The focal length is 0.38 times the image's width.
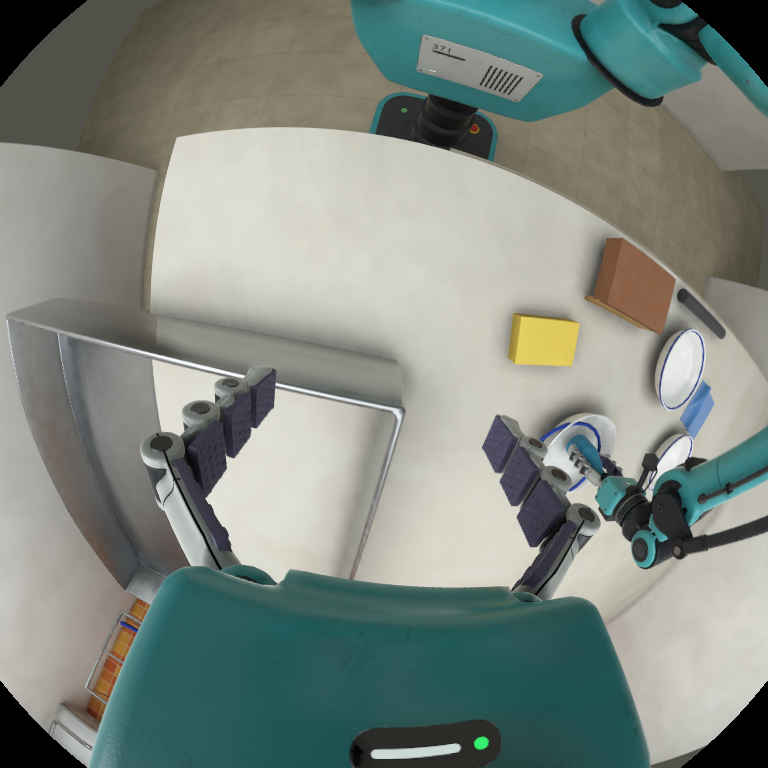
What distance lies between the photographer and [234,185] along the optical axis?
36.3 cm

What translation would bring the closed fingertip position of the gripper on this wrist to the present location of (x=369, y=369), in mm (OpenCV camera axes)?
(-21, -35, 262)

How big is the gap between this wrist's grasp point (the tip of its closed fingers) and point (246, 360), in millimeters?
268

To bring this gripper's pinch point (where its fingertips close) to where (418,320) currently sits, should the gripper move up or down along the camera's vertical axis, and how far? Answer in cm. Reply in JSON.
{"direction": "up", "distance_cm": 11.5}

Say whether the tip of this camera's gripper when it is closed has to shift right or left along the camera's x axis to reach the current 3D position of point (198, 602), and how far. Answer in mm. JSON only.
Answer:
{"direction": "left", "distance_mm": 27}

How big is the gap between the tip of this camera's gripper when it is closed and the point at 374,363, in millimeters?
295

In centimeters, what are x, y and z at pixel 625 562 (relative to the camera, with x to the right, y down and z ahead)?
(110.0, 81.3, 82.7)

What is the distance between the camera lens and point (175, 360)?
0.304m

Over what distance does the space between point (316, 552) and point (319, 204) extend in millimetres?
800

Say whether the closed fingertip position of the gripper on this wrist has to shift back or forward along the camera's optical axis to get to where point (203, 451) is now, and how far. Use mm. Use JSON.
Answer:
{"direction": "back", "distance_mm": 72}

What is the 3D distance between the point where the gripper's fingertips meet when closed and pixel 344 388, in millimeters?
193

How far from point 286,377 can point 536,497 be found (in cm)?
29.2

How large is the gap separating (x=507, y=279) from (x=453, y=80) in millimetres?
362

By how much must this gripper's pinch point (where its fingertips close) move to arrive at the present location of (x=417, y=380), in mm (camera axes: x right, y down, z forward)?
(56, -20, 346)

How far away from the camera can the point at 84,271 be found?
738 millimetres

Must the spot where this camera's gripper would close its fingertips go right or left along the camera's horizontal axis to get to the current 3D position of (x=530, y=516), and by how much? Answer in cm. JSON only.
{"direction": "right", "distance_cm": 5.7}

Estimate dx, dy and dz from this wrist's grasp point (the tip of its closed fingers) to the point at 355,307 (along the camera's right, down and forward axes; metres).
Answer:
(-0.046, -0.134, 0.299)

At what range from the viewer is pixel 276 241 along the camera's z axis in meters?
0.405

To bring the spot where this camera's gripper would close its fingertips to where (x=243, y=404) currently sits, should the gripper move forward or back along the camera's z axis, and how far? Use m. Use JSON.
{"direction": "back", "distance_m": 0.043}

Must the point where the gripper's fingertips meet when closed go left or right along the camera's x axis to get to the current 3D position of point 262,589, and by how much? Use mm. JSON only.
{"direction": "left", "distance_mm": 19}
